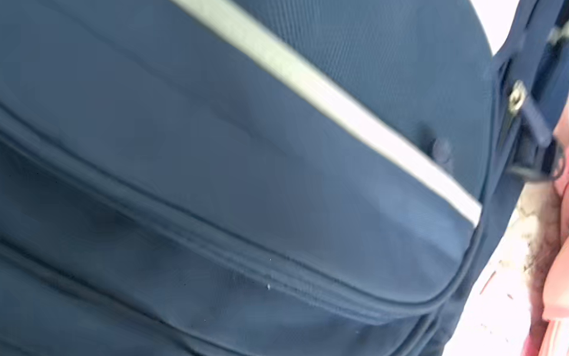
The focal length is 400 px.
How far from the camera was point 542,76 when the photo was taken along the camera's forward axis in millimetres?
255

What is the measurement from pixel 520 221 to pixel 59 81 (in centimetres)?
34.0

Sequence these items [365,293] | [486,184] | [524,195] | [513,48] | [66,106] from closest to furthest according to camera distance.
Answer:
[66,106], [365,293], [486,184], [513,48], [524,195]

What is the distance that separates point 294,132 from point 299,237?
0.03m

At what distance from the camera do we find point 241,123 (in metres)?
0.12

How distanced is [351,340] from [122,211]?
0.10 m

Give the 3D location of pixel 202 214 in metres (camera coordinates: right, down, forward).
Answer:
(-0.024, 0.010, 0.110)

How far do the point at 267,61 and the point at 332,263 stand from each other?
0.216 ft

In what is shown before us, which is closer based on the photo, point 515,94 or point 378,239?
point 378,239

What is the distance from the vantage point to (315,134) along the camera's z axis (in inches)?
5.16

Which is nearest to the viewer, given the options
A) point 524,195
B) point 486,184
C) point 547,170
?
point 486,184

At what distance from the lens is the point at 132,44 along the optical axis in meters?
0.10

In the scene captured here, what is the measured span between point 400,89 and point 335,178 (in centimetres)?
4.5

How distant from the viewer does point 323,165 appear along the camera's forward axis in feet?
0.44

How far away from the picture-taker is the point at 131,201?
0.10 metres

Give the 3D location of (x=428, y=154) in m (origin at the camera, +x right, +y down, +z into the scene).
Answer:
(0.057, -0.009, 0.166)

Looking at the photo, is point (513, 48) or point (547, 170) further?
point (547, 170)

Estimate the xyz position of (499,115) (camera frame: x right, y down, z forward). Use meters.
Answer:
(0.113, -0.031, 0.222)

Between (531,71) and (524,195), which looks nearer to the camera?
(531,71)

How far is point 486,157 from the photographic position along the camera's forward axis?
194 millimetres

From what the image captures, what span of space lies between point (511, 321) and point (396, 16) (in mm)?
271

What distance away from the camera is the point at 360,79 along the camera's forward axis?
0.467 feet

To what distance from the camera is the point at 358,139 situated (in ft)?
0.47
